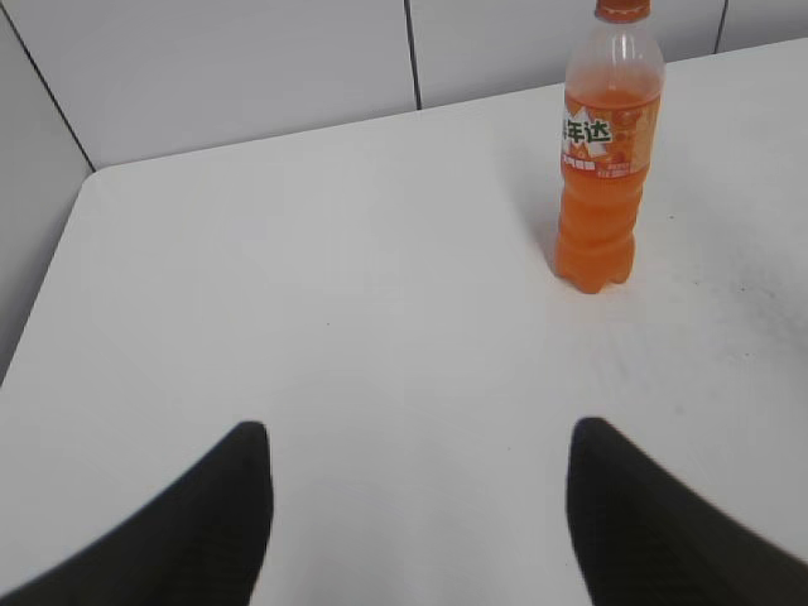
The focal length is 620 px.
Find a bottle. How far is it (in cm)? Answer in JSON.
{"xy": [615, 72], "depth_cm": 36.9}
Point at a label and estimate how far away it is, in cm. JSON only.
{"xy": [607, 144], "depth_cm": 39.4}
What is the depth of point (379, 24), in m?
0.676
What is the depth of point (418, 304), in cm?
50.9
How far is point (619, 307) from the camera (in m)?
0.478
